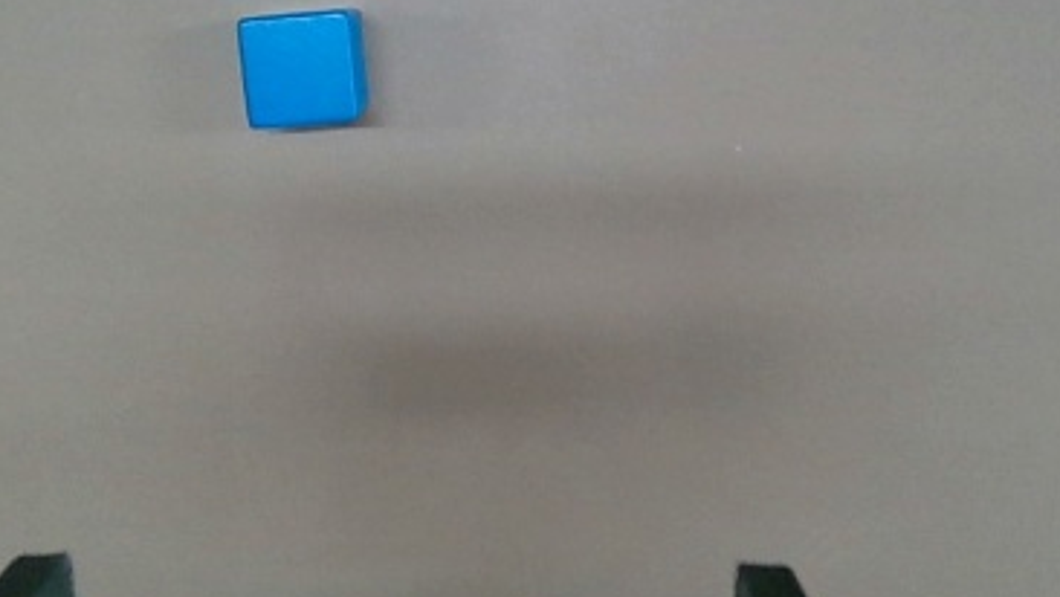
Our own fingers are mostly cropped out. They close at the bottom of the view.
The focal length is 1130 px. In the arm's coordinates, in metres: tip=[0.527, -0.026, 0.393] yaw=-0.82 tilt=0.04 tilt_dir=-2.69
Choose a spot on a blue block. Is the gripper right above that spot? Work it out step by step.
Blue block: pixel (302, 59)
Where the gripper would land: (466, 180)
Offset right in the image ≈ -0.072 m
Offset up in the image ≈ 0.063 m
Image right, in the arm's axes = (cos(yaw), sin(yaw)) = (cos(-0.82), sin(-0.82)) = (0.682, -0.731)
Image up, in the arm's axes = (-sin(yaw), cos(yaw)) = (0.731, 0.682)
Move = offset right * image right + offset up * image up = -0.072 * (0.682, -0.731) + 0.063 * (0.731, 0.682) = (-0.003, 0.096) m
Target = tip + move = (0.527, -0.026) + (-0.003, 0.096) = (0.524, 0.070) m
Length of the move = sqrt((-0.003)^2 + 0.096^2) = 0.096 m
Lined up (within 0.02 m)? 0.096 >= 0.02, so no
